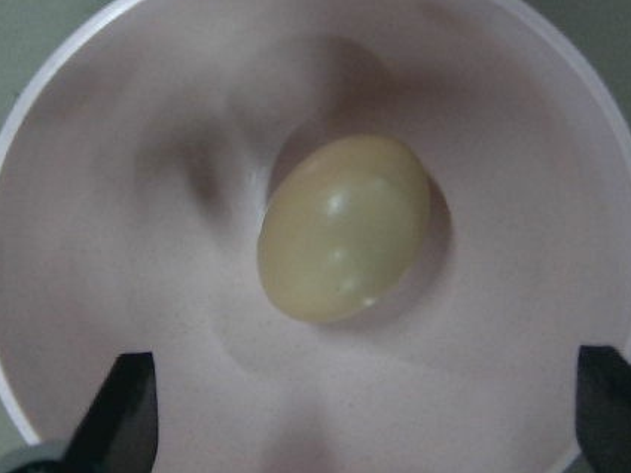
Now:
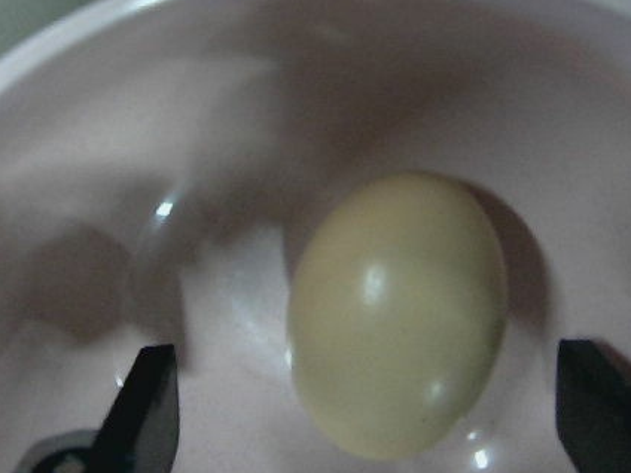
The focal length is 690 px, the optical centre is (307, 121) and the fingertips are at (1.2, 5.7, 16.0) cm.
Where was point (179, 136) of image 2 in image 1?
[250, 55]
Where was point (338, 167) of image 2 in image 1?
[342, 124]
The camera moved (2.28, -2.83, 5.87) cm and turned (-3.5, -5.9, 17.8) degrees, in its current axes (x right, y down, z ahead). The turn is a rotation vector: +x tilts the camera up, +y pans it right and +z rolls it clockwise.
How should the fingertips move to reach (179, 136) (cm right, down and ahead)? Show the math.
Match in image 1: (250, 55)
Lens distortion: small
With the camera's turn undone = (250, 55) rotated by (3.5, 5.9, -17.8) degrees = (296, 23)
Shift in x = 296 - 179 = 117 px
Pixels from centre = 296 - 307 = -11 px
Depth = (focal length · move right - pixels from centre · move ahead) / shift = (690 · 2.28 - (-11) · 5.87) / 117 = (1573.2 - (-64.57)) / 117 = 1637.77 / 117 = 14.0 cm
Right of the camera = (x - centre x) · depth / focal length = (179 - 307) · 14.0 / 690 = -2.6 cm
Down from the camera = (y - centre y) · depth / focal length = (136 - 121) · 14.0 / 690 = 0.3 cm
Offset = (right, down, depth) - fingertips = (-2.6, 0.3, 14.0) - (1.2, 5.7, 16.0) = (-3.8, -5.4, -2.0) cm
Would closing now pinch that exact spot? no
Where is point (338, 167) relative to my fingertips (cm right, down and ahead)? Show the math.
Match in image 1: (342, 124)
Lens distortion: small
With the camera's turn undone = (342, 124) rotated by (3.5, 5.9, -17.8) degrees = (406, 60)
Shift in y = 60 - 167 = -107 px
Pixels from centre = 60 - 121 = -61 px
Depth = (focal length · move down - pixels from centre · move ahead) / shift = (690 · (-2.83) - (-61) · 5.87) / (-107) = (-1952.7 - (-358.07)) / (-107) = -1594.63 / (-107) = 14.9 cm
Right of the camera = (x - centre x) · depth / focal length = (338 - 307) · 14.9 / 690 = 0.7 cm
Down from the camera = (y - centre y) · depth / focal length = (167 - 121) · 14.9 / 690 = 1.0 cm
Offset = (right, down, depth) - fingertips = (0.7, 1.0, 14.9) - (1.2, 5.7, 16.0) = (-0.5, -4.7, -1.1) cm
Would closing now pinch that exact spot? no
